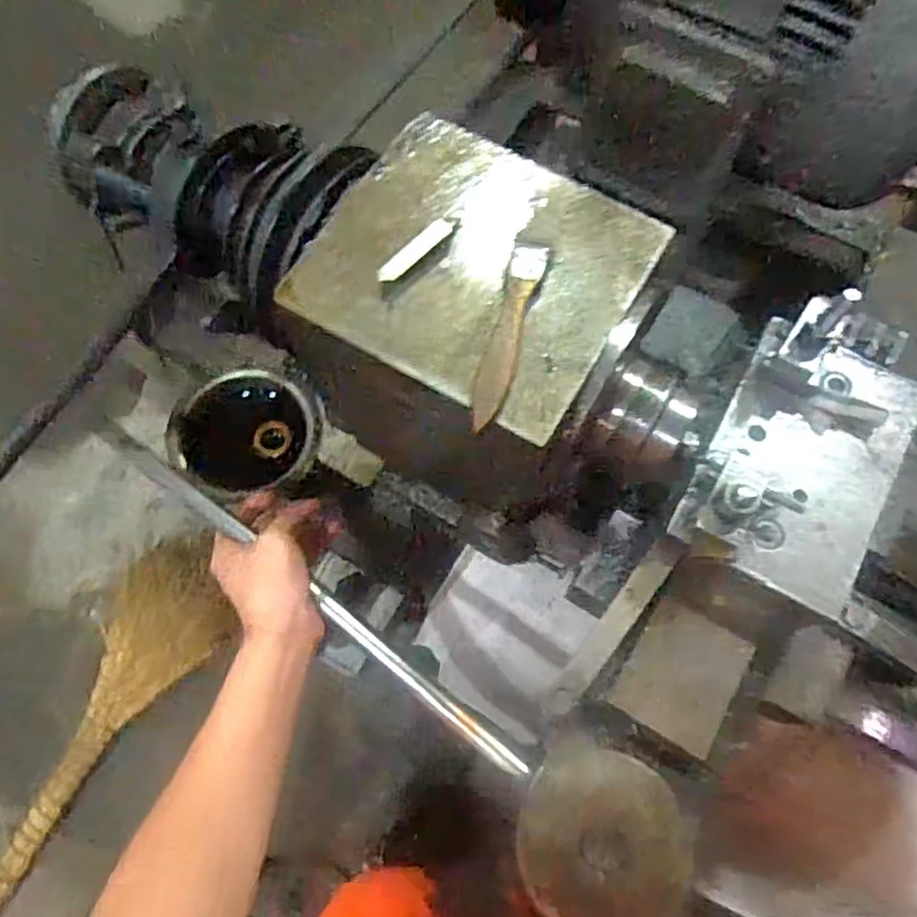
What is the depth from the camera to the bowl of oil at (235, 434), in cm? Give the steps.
Edges: (165, 433), (322, 433)
Physical size across the line of sight ≈ 14.1 cm
Size in the image = 322 - 165 = 157 px
Focal length ≈ 690 px
Depth = focal length × physical size / size in the image = 690 × 14.1 / 157 = 62.0 cm
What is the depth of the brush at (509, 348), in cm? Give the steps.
Edges: (535, 241), (477, 433)
Physical size across the line of sight ≈ 10.4 cm
Size in the image = √((535 - 477)² + (433 - 241)²) = 201 px
Depth = focal length × physical size / size in the image = 690 × 10.4 / 201 = 35.7 cm
